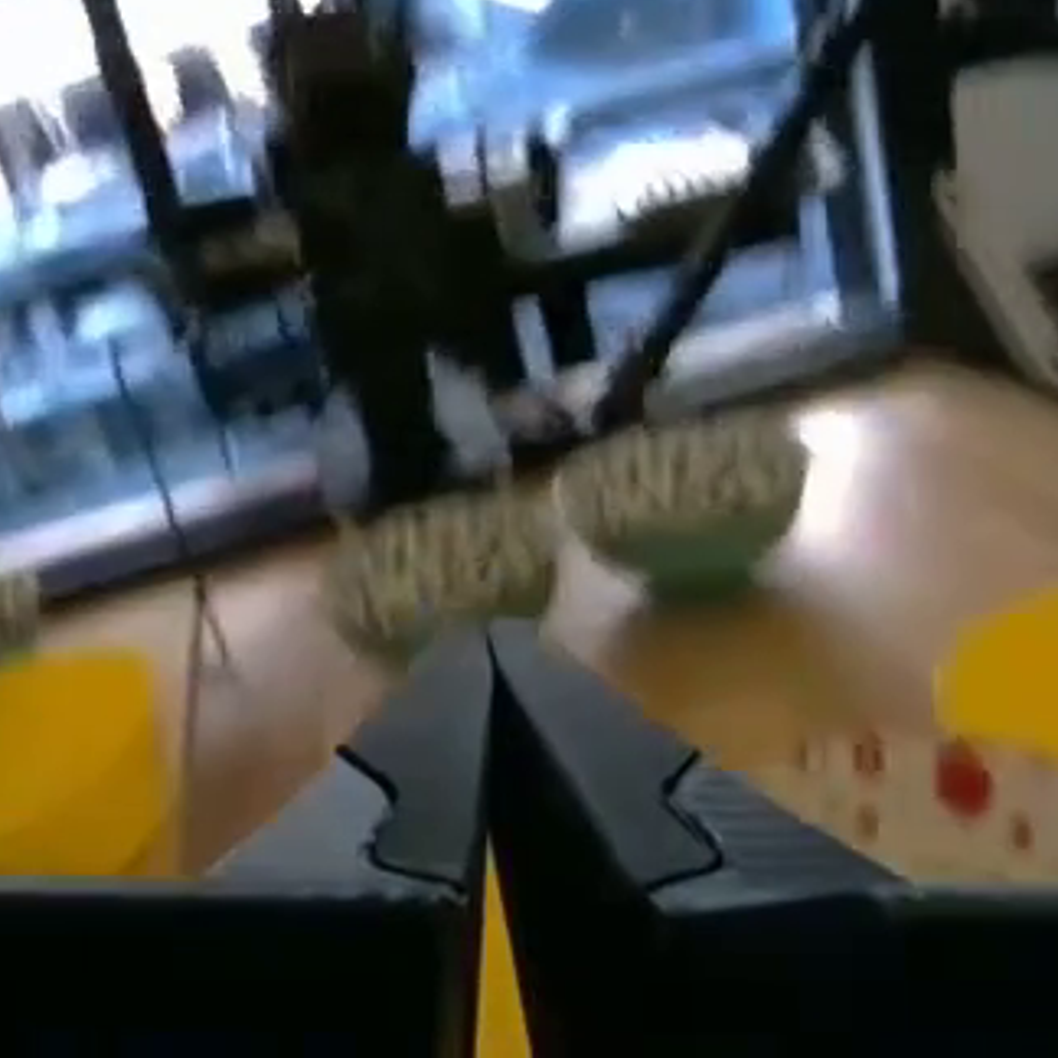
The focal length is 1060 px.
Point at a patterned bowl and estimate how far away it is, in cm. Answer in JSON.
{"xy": [442, 566], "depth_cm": 55.5}
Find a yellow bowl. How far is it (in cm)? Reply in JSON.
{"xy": [8, 782], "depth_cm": 40.3}
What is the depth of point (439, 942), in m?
0.034
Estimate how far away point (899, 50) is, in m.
0.645
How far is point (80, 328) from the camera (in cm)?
311.2
